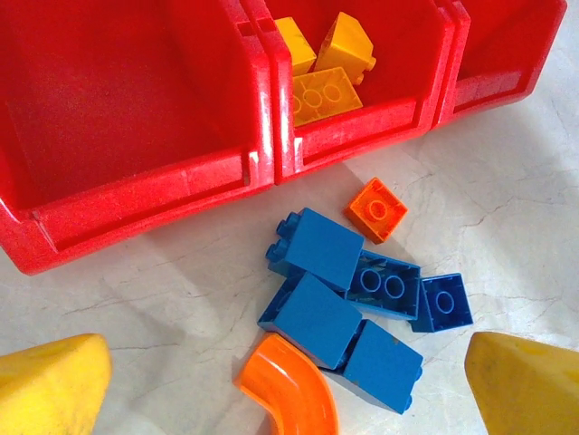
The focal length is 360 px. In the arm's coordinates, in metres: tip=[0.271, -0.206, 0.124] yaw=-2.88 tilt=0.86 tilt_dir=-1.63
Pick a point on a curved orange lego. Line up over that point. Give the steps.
Curved orange lego: at (280, 378)
Going straight down, the gripper lands at: (217, 350)
Gap right in the image ≈ 0.031 m
Gap up in the image ≈ -0.013 m
Image right, in the arm's axes = (cos(yaw), sin(yaw)) = (cos(-2.88), sin(-2.88)) = (-0.966, -0.259)
Image up, in the arm's axes = (-sin(yaw), cos(yaw)) = (0.259, -0.966)
Move = gap right × image right + gap up × image up = 0.031 × (-0.966, -0.259) + (-0.013) × (0.259, -0.966) = (-0.033, 0.005) m
Target = tip + move = (0.271, -0.206) + (-0.033, 0.005) = (0.238, -0.201) m
Distance to move = √((-0.033)² + 0.005²) = 0.033 m
Already lined up (within 0.02 m)? 0.033 ≥ 0.02, so no
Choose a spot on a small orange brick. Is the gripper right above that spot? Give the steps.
Small orange brick: at (374, 212)
Going straight down, the gripper lands at: (217, 350)
Gap right in the image ≈ 0.096 m
Gap up in the image ≈ 0.085 m
Image right, in the arm's axes = (cos(yaw), sin(yaw)) = (cos(-2.88), sin(-2.88)) = (-0.966, -0.259)
Image up, in the arm's axes = (-sin(yaw), cos(yaw)) = (0.259, -0.966)
Move = gap right × image right + gap up × image up = 0.096 × (-0.966, -0.259) + 0.085 × (0.259, -0.966) = (-0.071, -0.107) m
Target = tip + move = (0.271, -0.206) + (-0.071, -0.107) = (0.200, -0.313) m
Distance to move = √((-0.071)² + (-0.107)²) = 0.128 m
Lined up (within 0.02 m)? 0.128 ≥ 0.02, so no
